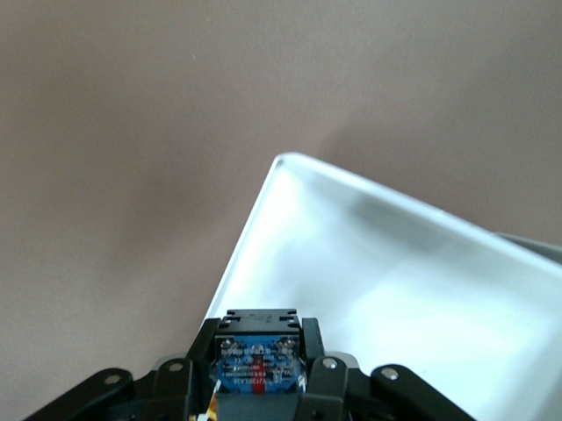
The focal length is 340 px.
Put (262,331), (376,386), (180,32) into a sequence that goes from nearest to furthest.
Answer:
(376,386) → (262,331) → (180,32)

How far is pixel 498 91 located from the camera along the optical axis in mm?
263

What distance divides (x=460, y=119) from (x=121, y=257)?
29.1 centimetres

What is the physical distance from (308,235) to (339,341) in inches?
3.38

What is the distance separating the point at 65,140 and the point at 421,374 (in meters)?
0.329

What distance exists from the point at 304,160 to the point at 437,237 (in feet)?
0.385

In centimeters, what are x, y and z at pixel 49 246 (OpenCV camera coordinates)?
(-18.8, 2.8, 27.1)

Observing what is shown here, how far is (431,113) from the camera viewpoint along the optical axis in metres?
0.265

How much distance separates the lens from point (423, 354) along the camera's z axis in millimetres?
258

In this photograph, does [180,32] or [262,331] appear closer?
[262,331]

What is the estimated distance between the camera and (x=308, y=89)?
0.262m

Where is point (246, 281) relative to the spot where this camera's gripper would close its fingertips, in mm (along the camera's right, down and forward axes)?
(-19, -4, 108)

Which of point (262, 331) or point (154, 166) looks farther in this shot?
point (154, 166)

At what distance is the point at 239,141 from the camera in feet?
0.866

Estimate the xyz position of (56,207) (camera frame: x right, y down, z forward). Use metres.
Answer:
(-0.180, -0.004, 0.268)

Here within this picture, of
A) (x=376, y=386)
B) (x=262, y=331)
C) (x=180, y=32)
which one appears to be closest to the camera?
(x=376, y=386)

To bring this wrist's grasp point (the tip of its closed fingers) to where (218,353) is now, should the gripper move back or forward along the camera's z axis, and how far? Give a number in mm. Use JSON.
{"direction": "back", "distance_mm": 29}

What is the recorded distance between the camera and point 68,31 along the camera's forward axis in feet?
0.827

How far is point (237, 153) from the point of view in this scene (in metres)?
0.265

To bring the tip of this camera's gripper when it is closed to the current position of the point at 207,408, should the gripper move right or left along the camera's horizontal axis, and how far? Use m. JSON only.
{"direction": "left", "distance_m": 0.018}

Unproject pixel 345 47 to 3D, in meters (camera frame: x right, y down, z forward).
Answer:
(0.048, -0.125, 0.258)

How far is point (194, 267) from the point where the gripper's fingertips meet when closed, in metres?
0.126

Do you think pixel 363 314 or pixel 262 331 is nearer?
pixel 262 331

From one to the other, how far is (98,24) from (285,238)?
0.700ft

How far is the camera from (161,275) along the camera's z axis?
0.274 meters

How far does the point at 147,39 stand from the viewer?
0.831ft

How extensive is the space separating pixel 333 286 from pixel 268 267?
0.053 meters
